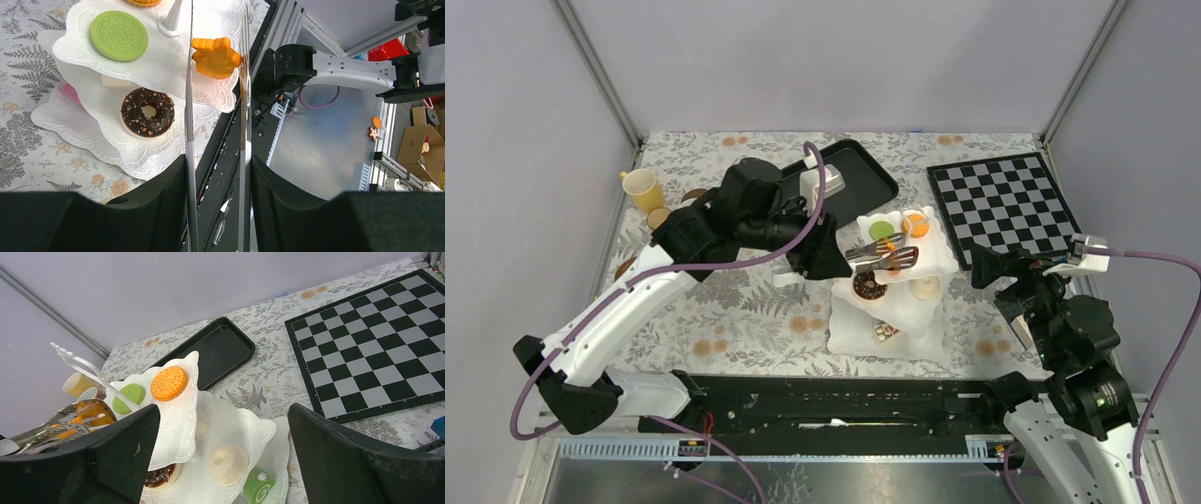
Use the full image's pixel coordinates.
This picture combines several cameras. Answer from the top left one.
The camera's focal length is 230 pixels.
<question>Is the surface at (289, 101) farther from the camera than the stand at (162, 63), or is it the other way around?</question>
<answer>The surface at (289, 101).</answer>
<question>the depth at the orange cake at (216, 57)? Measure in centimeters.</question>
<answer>Around 15.6 cm.</answer>
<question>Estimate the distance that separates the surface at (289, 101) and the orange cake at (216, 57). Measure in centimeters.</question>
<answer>Around 49.2 cm.</answer>
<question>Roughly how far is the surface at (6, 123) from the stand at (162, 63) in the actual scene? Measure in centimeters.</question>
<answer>Around 32.0 cm.</answer>
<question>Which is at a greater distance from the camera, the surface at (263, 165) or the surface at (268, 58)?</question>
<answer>The surface at (268, 58).</answer>
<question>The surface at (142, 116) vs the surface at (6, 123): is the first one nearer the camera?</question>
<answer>Yes.</answer>
